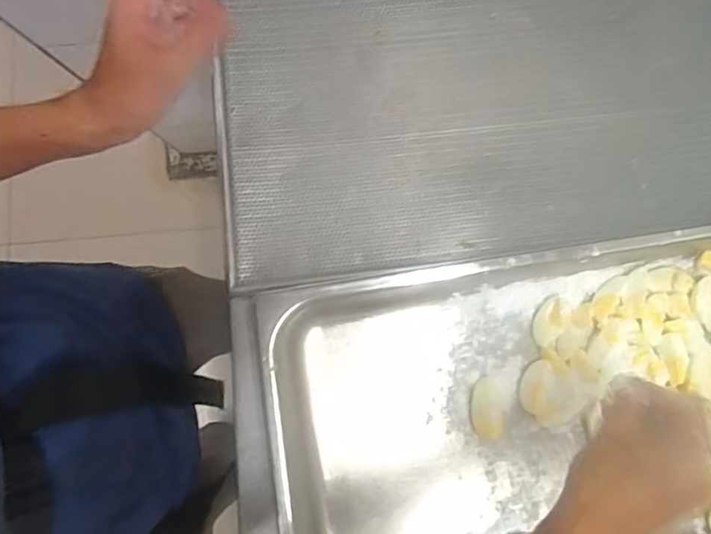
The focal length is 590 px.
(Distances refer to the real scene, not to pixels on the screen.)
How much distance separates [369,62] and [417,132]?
10.0 cm

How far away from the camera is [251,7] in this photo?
2.111 feet

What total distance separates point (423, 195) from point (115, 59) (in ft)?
1.083

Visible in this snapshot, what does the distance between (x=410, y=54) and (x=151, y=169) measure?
1080 millimetres

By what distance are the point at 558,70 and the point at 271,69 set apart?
32.2 centimetres

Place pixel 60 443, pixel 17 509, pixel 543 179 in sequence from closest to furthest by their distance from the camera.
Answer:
pixel 17 509, pixel 60 443, pixel 543 179

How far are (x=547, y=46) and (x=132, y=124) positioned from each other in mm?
465

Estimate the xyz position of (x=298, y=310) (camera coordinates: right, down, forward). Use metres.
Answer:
(-0.053, 0.038, 0.559)

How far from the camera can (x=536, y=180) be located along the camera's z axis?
601mm

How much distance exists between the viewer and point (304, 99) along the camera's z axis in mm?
640

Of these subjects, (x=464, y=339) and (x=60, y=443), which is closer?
(x=60, y=443)

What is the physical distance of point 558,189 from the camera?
593 mm

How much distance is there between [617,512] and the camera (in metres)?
0.395

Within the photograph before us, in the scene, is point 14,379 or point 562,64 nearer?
point 14,379

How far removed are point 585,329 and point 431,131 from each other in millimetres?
266

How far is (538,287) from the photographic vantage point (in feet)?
1.955

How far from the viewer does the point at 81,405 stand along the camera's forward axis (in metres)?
0.452

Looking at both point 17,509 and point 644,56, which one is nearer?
point 17,509

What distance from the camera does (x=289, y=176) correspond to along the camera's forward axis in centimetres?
63.4

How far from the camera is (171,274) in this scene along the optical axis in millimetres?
747

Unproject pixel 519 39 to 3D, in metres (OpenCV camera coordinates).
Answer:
(0.187, -0.259, 0.640)

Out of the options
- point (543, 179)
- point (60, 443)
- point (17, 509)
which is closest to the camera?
point (17, 509)

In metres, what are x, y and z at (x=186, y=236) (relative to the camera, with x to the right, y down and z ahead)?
(-0.443, -0.085, 1.573)
